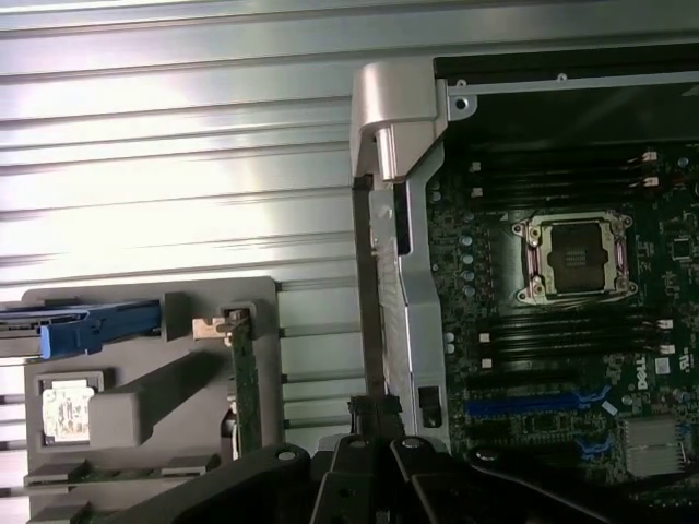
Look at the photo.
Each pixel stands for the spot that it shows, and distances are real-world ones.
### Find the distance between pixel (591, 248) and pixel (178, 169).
around 35.7 centimetres

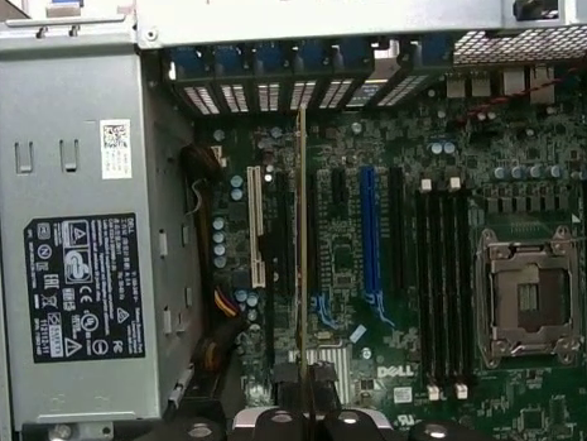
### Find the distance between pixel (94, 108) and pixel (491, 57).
around 24.3 centimetres

